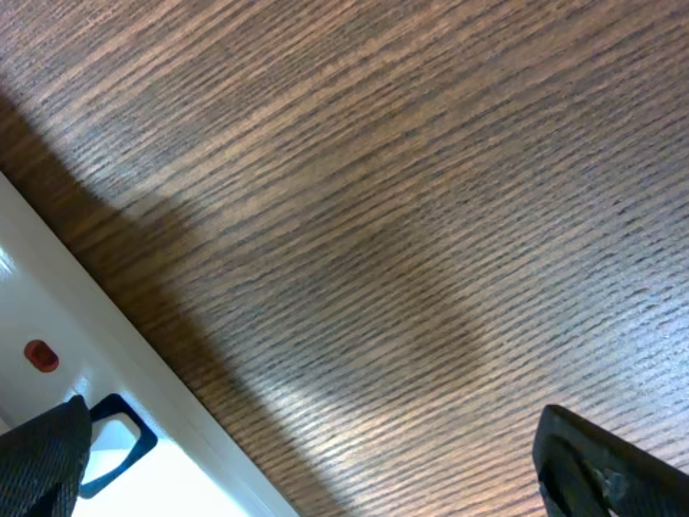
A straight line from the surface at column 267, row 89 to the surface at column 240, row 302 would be 4.9 cm long.
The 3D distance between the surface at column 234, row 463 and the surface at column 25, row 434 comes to 5.3 cm.
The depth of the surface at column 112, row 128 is 10.2 cm.
